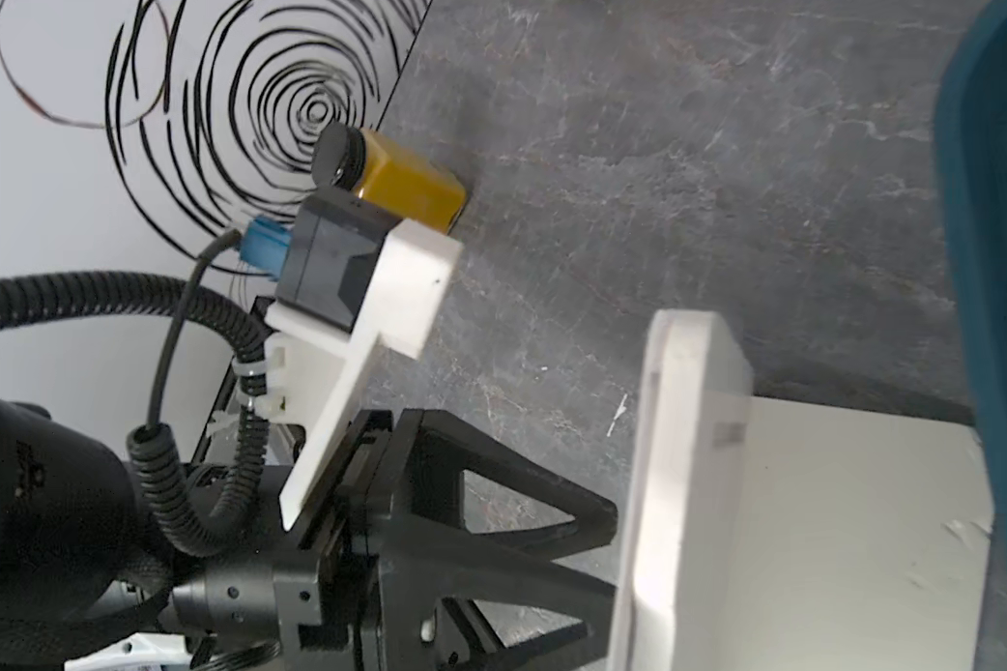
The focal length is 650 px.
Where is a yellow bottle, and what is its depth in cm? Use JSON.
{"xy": [359, 161], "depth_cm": 40.9}
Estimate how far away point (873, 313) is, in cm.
29.0
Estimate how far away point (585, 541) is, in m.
0.244
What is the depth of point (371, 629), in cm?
18.1
